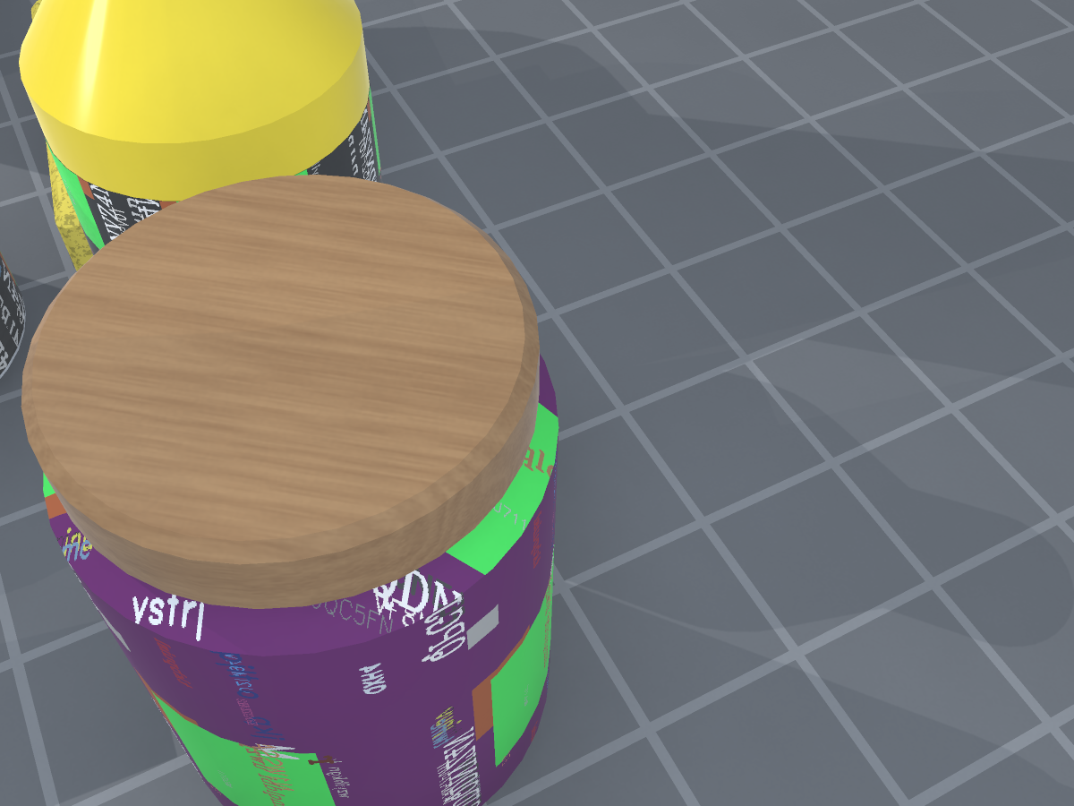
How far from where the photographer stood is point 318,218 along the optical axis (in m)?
0.168

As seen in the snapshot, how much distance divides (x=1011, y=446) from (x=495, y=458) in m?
0.182

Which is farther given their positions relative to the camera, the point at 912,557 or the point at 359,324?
the point at 912,557

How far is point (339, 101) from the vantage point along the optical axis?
0.712ft

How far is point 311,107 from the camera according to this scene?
21.0 cm

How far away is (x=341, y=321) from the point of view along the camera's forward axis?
0.155 meters

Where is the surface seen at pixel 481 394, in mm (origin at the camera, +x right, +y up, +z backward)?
(-7, 1, -147)

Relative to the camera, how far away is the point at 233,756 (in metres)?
0.178

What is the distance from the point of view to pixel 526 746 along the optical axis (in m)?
0.221

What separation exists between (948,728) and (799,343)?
0.352 feet

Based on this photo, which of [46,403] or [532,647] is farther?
[532,647]

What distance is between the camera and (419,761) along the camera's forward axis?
0.184m

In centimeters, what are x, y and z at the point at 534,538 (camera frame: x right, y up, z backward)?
(0.0, -2.0, -16.5)

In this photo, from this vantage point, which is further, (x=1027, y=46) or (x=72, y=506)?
(x=1027, y=46)

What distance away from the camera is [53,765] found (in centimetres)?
22.7

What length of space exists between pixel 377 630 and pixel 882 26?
12.77 inches

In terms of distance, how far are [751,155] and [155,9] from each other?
201 millimetres

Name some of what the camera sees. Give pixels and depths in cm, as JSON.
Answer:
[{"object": "jar", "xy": [311, 486], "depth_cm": 13.8}]
